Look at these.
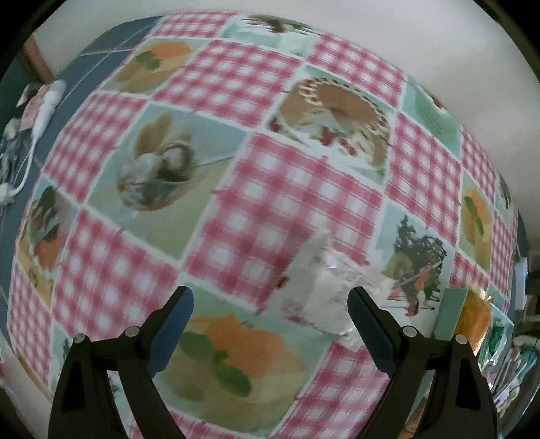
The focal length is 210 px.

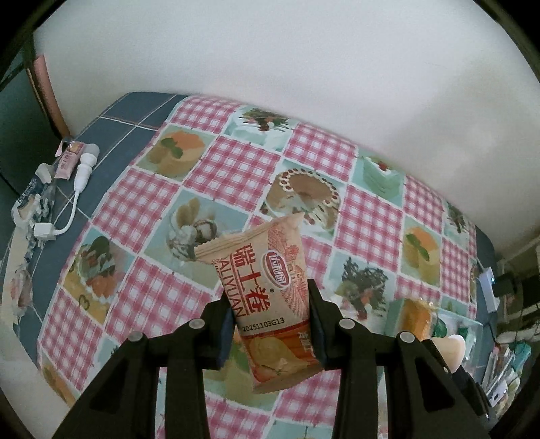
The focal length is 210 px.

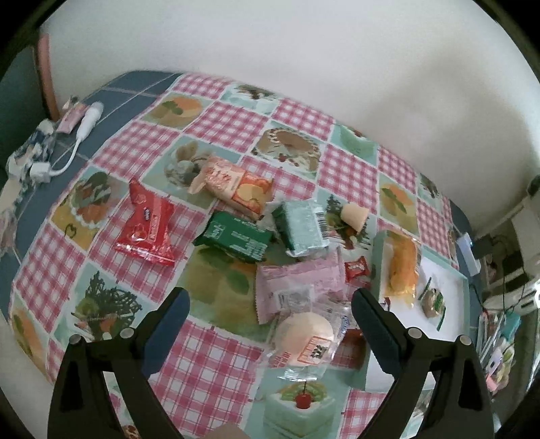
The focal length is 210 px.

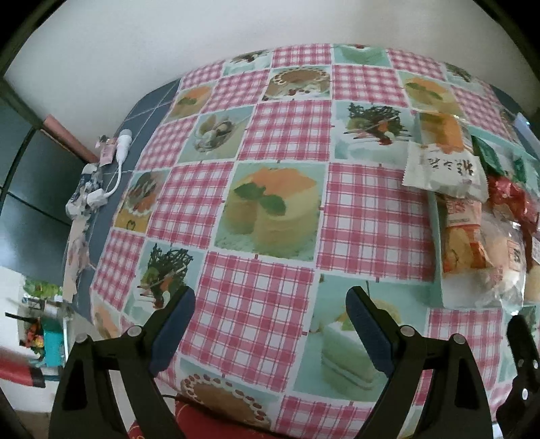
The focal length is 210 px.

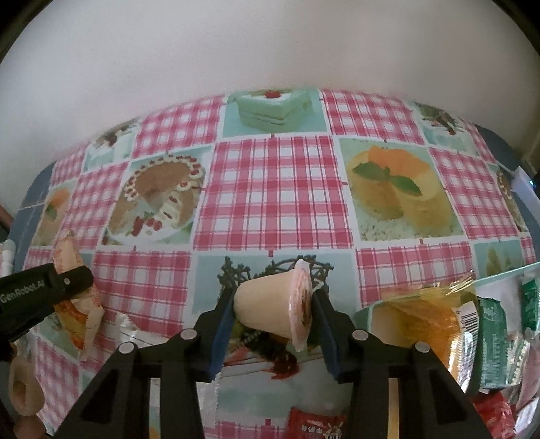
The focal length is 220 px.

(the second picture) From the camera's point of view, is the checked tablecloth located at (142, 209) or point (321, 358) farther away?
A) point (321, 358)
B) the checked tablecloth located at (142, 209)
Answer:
B)
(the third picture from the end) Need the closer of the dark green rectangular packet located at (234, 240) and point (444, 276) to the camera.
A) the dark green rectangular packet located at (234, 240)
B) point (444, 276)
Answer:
A)
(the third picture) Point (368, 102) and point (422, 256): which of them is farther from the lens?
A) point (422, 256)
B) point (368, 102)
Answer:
B)
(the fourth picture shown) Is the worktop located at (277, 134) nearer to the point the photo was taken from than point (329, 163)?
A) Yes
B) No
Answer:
B)
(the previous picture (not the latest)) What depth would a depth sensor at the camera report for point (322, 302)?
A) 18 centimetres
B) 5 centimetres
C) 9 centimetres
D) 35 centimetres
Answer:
A)
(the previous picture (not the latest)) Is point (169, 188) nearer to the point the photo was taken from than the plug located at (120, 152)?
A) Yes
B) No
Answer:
A)
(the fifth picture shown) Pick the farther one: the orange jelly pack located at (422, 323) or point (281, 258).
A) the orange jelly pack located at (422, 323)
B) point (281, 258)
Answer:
B)
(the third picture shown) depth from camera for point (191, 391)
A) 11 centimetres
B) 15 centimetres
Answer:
B)
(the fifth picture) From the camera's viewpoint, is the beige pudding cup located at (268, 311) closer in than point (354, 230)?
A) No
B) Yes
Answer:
B)
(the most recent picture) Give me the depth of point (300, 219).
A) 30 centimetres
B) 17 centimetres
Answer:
B)
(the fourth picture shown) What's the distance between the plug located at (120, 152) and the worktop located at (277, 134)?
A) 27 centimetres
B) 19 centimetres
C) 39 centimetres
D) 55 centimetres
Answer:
C)
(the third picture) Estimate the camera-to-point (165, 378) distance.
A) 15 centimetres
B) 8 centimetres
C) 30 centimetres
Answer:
A)
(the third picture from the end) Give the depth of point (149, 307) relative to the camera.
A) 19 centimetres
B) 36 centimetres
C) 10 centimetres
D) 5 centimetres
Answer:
A)
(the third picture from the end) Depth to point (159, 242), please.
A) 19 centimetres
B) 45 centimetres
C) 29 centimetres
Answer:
A)
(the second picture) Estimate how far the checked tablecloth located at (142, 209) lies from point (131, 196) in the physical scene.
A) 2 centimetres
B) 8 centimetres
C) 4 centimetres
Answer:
C)
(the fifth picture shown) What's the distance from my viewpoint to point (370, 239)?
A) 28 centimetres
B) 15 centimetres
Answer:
B)
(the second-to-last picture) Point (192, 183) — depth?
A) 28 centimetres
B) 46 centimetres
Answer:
A)
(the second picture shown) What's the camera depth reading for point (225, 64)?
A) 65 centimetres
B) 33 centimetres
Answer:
B)
